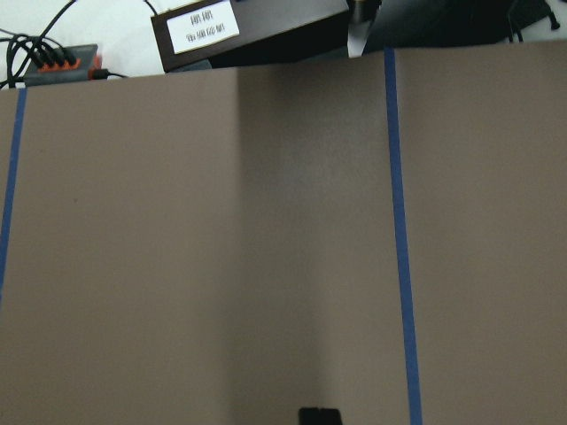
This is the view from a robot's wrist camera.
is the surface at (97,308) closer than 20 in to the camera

Yes.

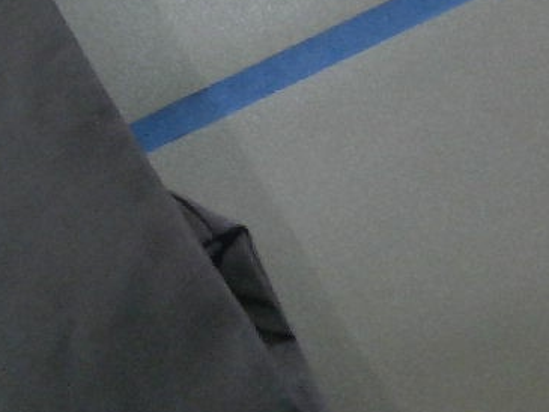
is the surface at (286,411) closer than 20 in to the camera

Yes.

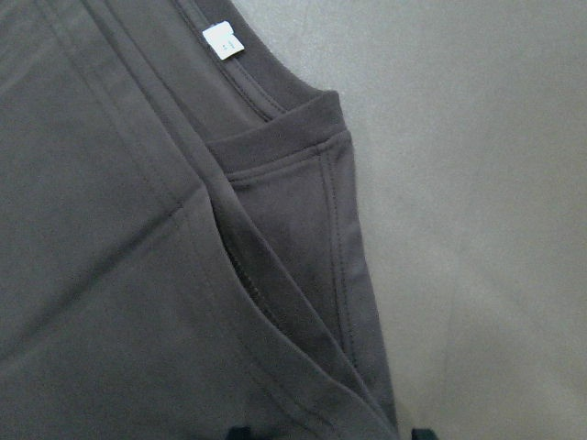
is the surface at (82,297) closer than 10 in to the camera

Yes.

